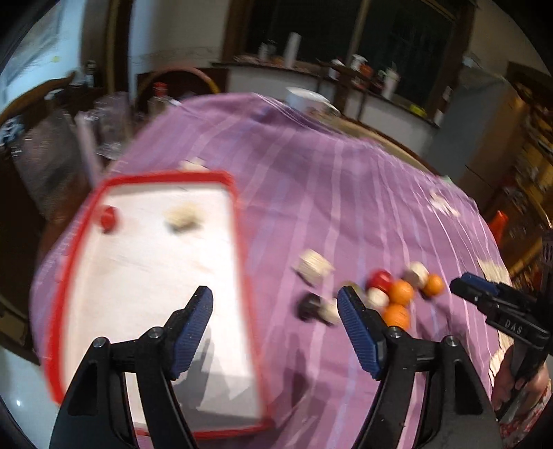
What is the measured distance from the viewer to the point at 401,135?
142.3 cm

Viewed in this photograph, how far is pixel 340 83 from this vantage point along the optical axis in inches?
45.11

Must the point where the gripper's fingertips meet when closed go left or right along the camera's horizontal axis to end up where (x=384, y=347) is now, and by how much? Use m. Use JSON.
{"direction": "right", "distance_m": 0.041}

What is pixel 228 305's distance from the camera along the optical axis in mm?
189

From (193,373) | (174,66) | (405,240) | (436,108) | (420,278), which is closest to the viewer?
(193,373)

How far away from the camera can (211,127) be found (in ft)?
1.22

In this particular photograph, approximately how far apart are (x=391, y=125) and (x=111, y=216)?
6.030ft

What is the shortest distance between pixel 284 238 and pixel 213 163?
184 mm

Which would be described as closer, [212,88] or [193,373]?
[193,373]

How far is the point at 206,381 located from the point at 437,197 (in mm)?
613

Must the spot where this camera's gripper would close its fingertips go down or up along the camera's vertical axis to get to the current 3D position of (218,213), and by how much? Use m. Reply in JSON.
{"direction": "up", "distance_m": 0.060}

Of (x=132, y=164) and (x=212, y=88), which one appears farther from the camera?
(x=212, y=88)

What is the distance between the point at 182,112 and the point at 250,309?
1.340ft

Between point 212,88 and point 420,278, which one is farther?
point 212,88

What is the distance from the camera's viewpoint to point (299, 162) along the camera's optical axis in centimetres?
38.4

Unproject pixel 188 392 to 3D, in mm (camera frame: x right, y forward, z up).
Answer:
(-71, 127, -131)

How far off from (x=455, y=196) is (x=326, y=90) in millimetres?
1201

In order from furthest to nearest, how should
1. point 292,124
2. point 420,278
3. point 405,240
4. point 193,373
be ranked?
1. point 292,124
2. point 405,240
3. point 420,278
4. point 193,373

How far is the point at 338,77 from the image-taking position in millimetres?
1140

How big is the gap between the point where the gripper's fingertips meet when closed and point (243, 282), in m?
0.07

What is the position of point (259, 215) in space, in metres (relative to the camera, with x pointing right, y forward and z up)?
(-0.022, 0.274, 0.023)

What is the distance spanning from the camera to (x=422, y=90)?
1196 mm

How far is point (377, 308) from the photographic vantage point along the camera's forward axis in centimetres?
19.2

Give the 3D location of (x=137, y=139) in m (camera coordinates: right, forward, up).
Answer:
(-0.276, 0.328, 0.186)

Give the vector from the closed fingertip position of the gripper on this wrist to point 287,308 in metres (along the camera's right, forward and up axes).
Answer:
(0.011, 0.068, -0.039)

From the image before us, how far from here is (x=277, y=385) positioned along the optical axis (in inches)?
5.79

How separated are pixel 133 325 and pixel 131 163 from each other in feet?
0.94
